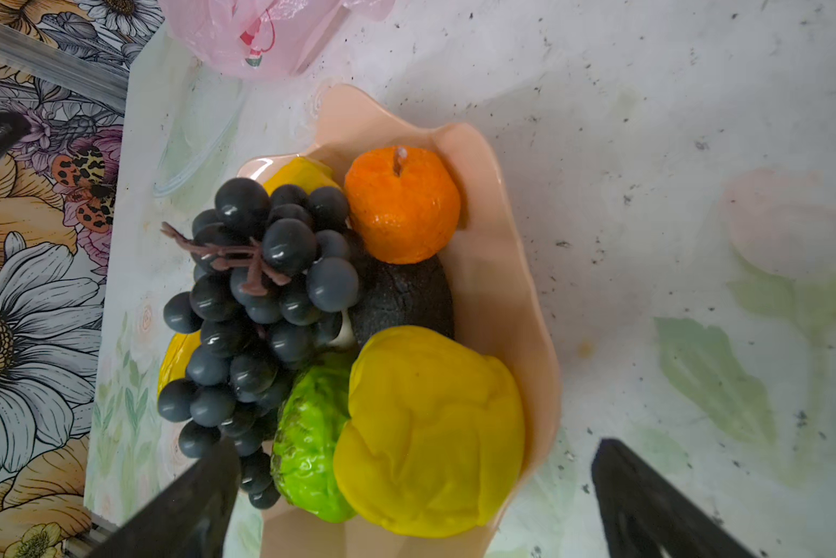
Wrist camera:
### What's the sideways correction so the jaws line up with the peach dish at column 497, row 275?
right 0.034 meters

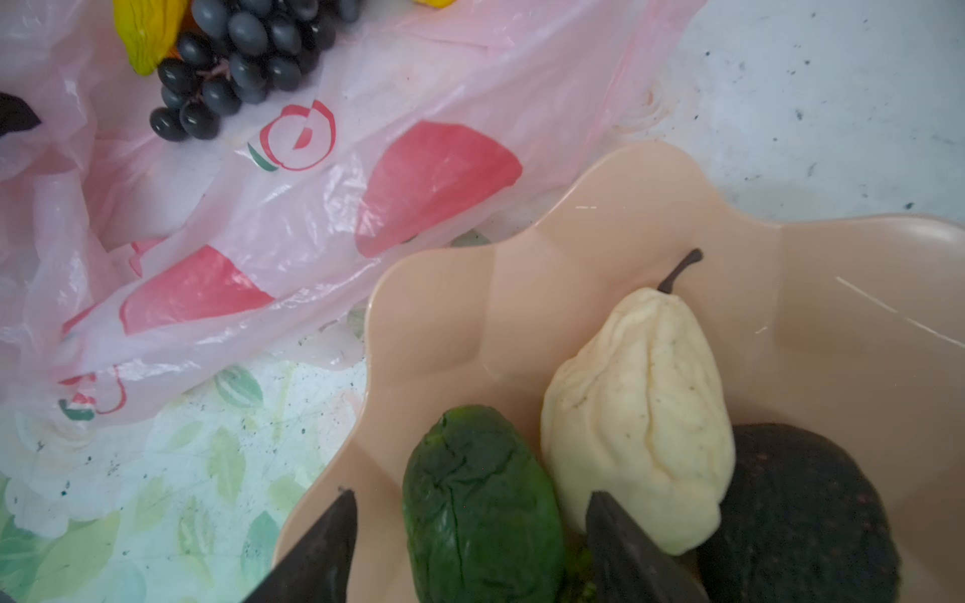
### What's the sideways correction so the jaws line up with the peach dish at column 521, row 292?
right 0.018 meters

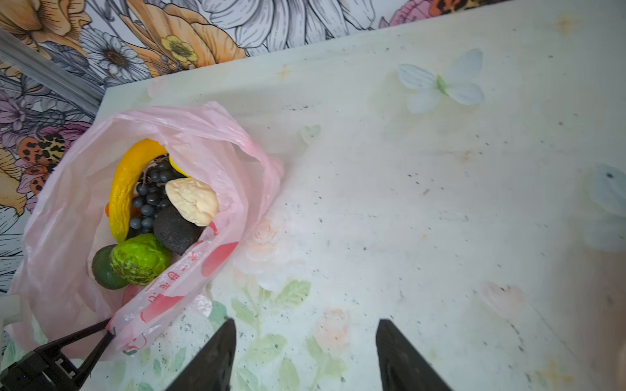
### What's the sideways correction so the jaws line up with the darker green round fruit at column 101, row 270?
left 0.306 meters

